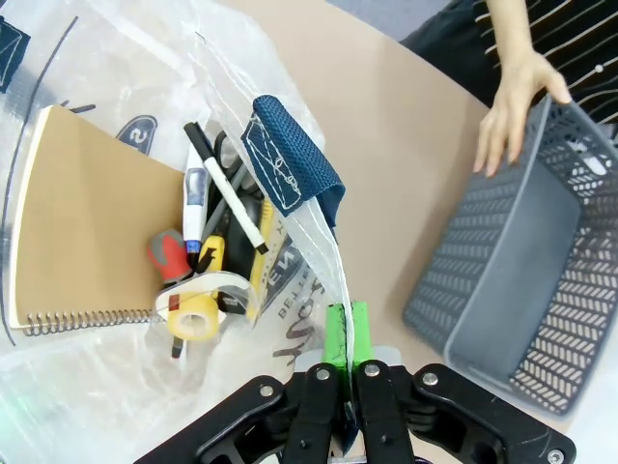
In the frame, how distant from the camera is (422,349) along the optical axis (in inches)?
14.73

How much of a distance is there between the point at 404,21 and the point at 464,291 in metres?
1.628

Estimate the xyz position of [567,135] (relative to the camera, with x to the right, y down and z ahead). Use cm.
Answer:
(29.7, -12.0, 30.5)

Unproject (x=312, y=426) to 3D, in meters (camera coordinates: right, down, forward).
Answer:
(0.002, 0.048, 0.083)

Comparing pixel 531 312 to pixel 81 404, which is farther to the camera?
pixel 531 312

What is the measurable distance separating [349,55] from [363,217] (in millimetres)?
198

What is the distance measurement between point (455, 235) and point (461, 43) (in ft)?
0.873

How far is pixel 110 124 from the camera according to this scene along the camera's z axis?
35.1 centimetres

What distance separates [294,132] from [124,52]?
1.192 feet

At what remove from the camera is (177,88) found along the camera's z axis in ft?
1.182

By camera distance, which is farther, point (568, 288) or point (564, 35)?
point (568, 288)

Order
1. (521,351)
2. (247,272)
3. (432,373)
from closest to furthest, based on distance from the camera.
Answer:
(432,373) < (247,272) < (521,351)

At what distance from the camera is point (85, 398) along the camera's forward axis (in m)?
0.333

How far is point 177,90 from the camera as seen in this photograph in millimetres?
360

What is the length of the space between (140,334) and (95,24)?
0.412m

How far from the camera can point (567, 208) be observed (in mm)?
400

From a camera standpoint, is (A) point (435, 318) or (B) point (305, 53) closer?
(A) point (435, 318)

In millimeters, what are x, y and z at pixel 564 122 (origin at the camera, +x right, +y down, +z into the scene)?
(277, -128, 285)

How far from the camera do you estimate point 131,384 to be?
13.36 inches

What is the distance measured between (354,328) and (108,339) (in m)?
0.323

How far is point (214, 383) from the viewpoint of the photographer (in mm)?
335

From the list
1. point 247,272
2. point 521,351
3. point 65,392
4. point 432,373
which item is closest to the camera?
point 432,373

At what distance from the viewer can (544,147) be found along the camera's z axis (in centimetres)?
35.8
